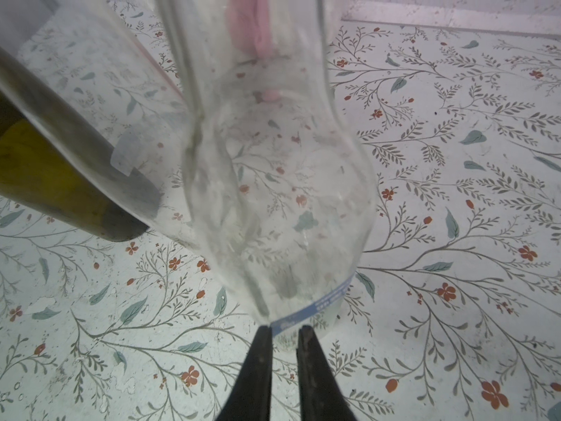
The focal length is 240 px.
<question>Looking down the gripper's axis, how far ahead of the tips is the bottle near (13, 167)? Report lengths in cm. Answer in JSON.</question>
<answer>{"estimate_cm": 10.6}</answer>
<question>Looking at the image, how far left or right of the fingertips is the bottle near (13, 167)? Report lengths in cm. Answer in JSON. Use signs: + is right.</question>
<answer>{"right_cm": -20.6}</answer>
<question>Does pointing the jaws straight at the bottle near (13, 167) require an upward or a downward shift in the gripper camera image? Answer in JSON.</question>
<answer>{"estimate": "up"}</answer>
